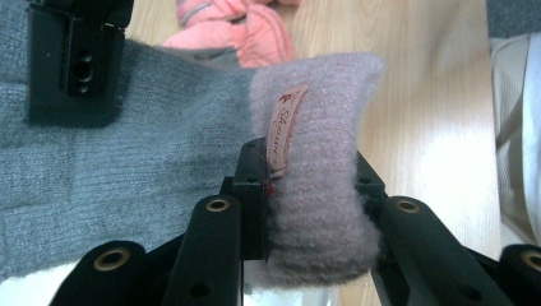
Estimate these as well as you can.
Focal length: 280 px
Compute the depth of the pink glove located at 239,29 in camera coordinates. 13.8 in
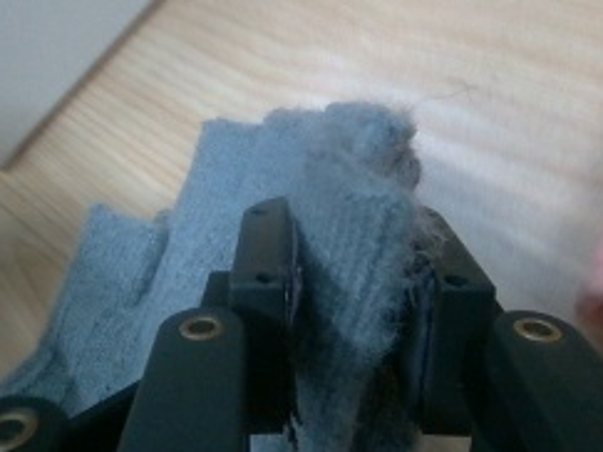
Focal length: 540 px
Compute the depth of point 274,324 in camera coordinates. 3.0 in
